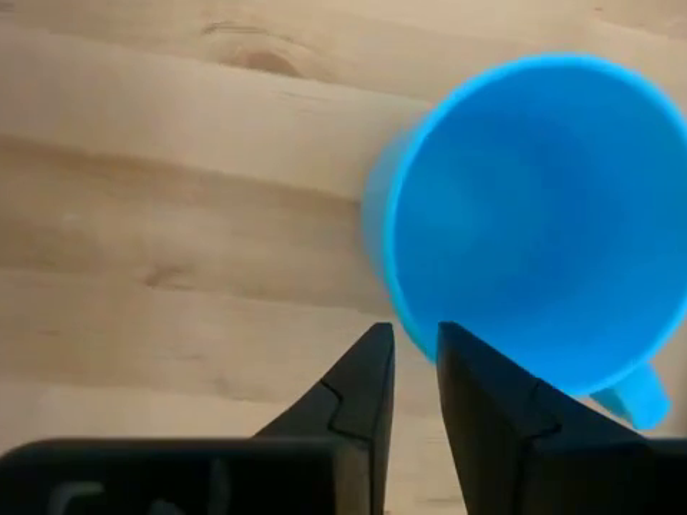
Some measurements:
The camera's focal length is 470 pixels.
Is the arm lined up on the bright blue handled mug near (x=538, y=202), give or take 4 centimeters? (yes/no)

no

